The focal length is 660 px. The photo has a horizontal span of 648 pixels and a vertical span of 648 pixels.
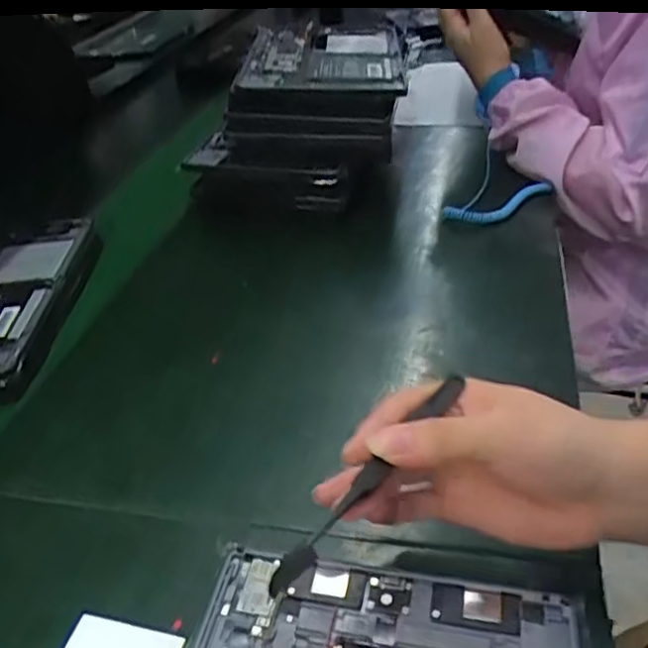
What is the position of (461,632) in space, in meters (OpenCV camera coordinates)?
(0.062, 0.140, 0.299)

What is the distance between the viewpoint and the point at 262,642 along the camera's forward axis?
300mm

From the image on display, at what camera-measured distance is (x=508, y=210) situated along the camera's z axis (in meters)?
0.669

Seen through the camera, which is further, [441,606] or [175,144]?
[175,144]

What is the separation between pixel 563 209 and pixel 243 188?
0.347 m

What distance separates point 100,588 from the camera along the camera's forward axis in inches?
13.91

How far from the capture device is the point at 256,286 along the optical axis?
23.12 inches

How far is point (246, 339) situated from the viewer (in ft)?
1.739

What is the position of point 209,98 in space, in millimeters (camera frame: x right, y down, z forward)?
(-200, -394, 1155)

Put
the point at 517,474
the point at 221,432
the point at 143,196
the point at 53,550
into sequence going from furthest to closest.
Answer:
the point at 143,196, the point at 221,432, the point at 53,550, the point at 517,474

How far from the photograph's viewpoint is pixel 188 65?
1.126 meters

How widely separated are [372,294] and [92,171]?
84.9cm

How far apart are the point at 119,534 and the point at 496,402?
23.0 cm

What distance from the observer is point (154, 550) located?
1.225 ft

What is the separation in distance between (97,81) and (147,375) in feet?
3.183

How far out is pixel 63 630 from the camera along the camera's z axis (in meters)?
0.336

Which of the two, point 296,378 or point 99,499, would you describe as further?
point 296,378

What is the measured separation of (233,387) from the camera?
486 millimetres

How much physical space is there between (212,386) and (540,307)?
0.285 meters

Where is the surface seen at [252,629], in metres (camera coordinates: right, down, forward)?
(-0.033, 0.141, 0.305)

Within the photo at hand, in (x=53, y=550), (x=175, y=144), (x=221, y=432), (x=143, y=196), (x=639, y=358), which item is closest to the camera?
(x=53, y=550)

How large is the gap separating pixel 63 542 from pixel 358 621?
182 mm
